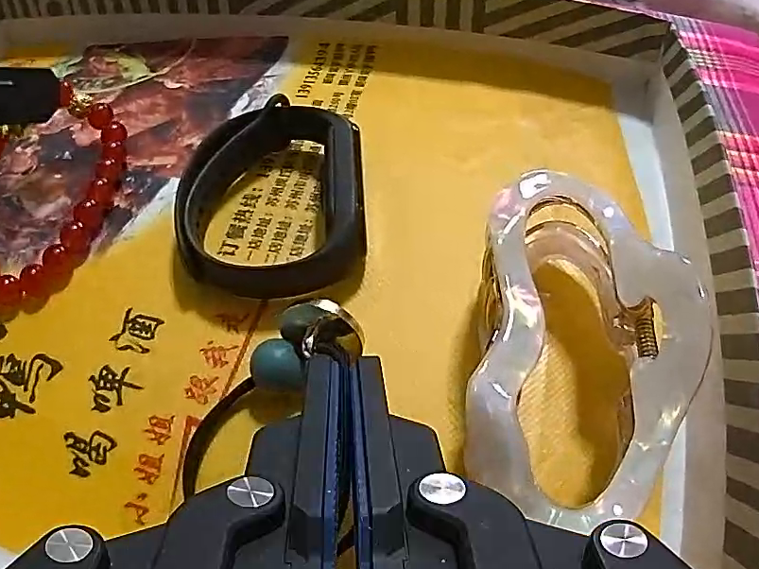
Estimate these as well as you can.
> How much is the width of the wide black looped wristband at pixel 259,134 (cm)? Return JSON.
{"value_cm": 5.3}
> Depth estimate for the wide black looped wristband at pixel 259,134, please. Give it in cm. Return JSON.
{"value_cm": 18.0}
